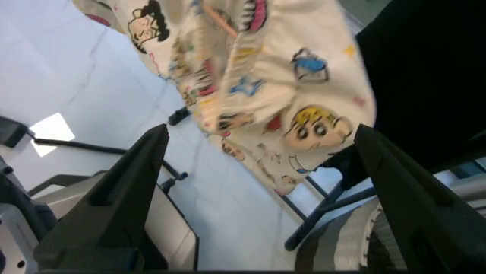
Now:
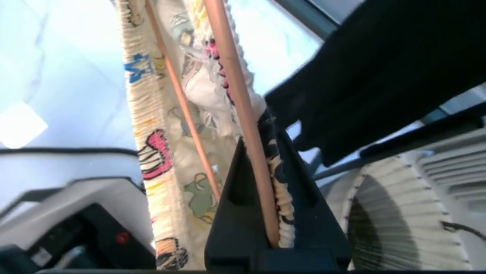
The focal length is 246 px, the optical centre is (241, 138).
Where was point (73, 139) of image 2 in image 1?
[104, 139]
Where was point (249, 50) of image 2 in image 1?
hidden
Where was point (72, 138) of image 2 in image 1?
[104, 138]
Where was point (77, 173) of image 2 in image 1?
[101, 170]
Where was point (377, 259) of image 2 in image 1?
out of view
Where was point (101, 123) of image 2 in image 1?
[132, 128]
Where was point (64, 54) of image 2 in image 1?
[112, 64]
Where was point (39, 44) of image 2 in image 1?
[93, 54]
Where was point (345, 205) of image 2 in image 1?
[366, 226]
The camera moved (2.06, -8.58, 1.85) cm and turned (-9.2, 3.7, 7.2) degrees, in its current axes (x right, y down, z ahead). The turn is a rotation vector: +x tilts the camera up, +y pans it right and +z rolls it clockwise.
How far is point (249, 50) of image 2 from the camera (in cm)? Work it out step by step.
In image 1: hidden, so can't triangulate
Depth by eye ~ 118.1 cm
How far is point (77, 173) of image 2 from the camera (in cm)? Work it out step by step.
In image 1: (101, 170)
Lens distortion: small
Without the rotation = (101, 170) rotated by (9.2, -3.7, -7.2) degrees = (84, 150)
Disparity in y = 150 - 173 = -23 px
Pixels from centre = 150 - 138 = 12 px
Depth = (focal length * move down - pixels from centre * move ahead) / disparity = (246 * (-8.58) - 12 * 1.85) / (-23) = (-2110.68 - 22.2) / (-23) = -2132.88 / (-23) = 92.7 cm
